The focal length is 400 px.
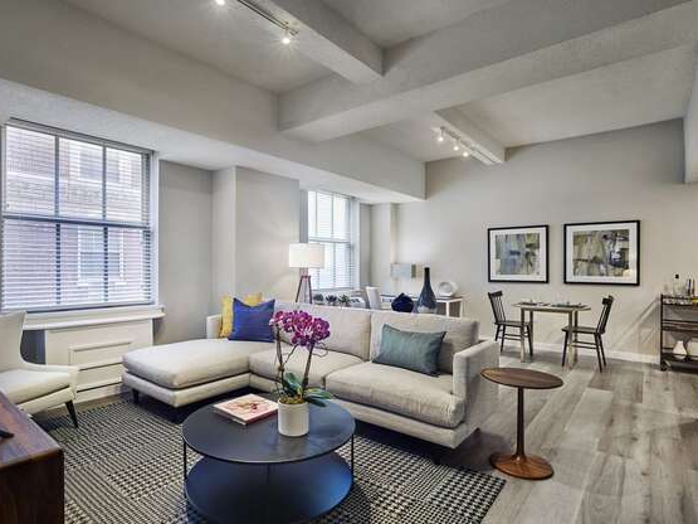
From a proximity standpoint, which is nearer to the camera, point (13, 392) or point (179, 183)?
point (13, 392)

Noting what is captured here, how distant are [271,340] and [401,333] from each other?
4.99 feet

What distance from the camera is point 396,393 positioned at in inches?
105

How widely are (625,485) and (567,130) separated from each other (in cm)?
452

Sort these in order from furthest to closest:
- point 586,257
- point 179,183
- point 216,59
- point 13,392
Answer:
point 586,257
point 179,183
point 216,59
point 13,392

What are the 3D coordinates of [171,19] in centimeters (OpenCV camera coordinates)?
(-129, -176, 296)

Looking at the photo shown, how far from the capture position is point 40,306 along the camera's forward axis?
3724 millimetres

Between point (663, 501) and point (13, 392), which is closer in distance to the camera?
point (663, 501)

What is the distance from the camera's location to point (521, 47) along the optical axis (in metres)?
2.67

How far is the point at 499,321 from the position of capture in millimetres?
5616

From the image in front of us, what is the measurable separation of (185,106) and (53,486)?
10.5 feet

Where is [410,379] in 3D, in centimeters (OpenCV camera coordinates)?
(43, 82, 281)

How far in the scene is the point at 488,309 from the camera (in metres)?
6.49

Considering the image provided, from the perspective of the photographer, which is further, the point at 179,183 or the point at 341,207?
the point at 341,207

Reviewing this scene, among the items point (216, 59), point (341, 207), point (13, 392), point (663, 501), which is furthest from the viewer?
point (341, 207)

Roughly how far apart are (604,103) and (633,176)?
55.4 inches

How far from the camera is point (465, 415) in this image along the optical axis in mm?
2549

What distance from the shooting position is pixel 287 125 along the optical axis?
167 inches

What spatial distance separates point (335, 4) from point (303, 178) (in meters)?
2.77

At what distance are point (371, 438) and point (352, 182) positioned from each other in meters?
3.64

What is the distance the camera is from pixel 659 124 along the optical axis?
5.09 m

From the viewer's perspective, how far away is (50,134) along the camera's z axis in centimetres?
375

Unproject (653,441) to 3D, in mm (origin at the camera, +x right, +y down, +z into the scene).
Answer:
(2210, 1301, 2883)
